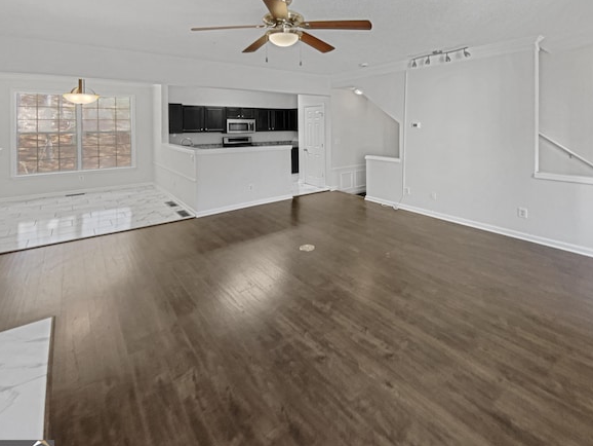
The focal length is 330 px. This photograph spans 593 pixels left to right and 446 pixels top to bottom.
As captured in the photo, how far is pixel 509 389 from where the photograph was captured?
1982 mm

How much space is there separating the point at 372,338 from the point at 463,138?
4.14 m

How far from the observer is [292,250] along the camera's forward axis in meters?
4.39

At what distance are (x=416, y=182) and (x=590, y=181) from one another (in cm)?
261

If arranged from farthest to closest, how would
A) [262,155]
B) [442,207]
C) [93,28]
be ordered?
[262,155] → [442,207] → [93,28]

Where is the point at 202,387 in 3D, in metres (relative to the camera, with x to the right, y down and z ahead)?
(-0.57, 1.01, 2.09)

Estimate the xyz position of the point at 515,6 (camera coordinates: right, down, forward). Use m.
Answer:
(2.25, -2.22, 3.30)

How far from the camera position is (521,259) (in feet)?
13.0

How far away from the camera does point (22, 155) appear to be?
7.48m

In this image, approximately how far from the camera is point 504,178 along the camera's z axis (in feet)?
15.9

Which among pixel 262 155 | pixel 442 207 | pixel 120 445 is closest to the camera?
pixel 120 445

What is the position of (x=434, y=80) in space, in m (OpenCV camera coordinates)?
(2.35, -2.42, 5.54)

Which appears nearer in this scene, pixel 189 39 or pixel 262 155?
pixel 189 39

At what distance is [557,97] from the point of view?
5.01 meters

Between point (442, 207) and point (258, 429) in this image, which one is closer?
point (258, 429)

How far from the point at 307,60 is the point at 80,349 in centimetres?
535

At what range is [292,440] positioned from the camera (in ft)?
5.61

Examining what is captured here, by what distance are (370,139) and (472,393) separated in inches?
282

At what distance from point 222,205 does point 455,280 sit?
4356mm

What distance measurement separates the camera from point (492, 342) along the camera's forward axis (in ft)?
7.99

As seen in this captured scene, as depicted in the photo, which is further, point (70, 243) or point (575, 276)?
point (70, 243)

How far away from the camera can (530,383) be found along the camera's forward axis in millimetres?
2026

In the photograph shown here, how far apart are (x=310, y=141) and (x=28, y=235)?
6.08m
